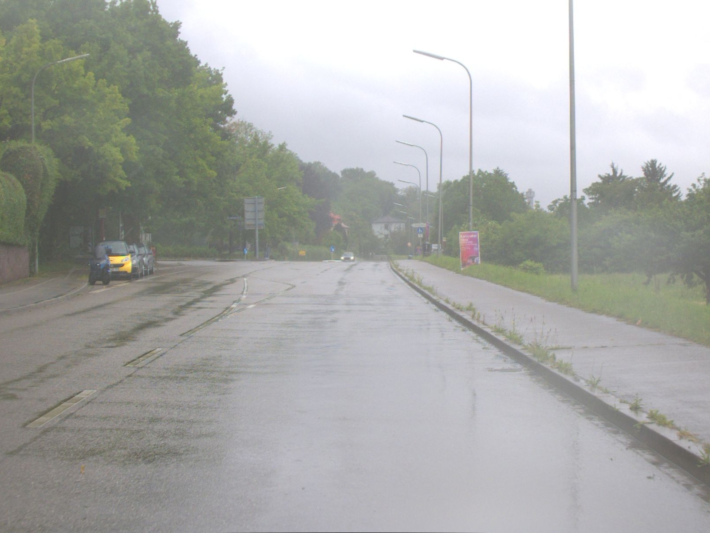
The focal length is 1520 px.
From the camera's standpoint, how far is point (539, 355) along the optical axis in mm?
18584

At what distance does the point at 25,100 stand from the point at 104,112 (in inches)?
159

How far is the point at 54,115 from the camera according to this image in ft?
206

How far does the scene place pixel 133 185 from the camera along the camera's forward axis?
7055cm

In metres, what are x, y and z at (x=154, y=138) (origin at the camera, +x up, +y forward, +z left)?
(6.00, 71.51, 9.44)

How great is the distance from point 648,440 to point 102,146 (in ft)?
179

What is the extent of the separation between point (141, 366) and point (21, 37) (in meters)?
53.9

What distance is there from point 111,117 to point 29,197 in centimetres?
1558

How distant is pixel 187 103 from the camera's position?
73.1 m

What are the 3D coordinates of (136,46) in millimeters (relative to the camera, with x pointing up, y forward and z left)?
(10231, 71149, 10247)

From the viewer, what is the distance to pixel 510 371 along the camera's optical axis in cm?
1808

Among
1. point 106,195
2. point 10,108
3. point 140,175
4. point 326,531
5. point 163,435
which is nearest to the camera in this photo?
point 326,531

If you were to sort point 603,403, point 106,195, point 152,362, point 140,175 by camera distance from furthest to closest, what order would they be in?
point 106,195 → point 140,175 → point 152,362 → point 603,403

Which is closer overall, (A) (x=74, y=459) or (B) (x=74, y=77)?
(A) (x=74, y=459)

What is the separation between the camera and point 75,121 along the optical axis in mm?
63245

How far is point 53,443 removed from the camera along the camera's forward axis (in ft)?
36.9

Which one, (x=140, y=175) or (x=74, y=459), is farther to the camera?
(x=140, y=175)

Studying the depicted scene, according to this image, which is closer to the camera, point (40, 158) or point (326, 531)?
point (326, 531)

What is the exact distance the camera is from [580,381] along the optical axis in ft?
50.5

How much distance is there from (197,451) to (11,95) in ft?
178

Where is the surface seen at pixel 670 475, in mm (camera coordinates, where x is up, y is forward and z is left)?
(-1386, 10208, -2112)

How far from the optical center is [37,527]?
7.93 m

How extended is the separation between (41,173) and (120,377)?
40445mm
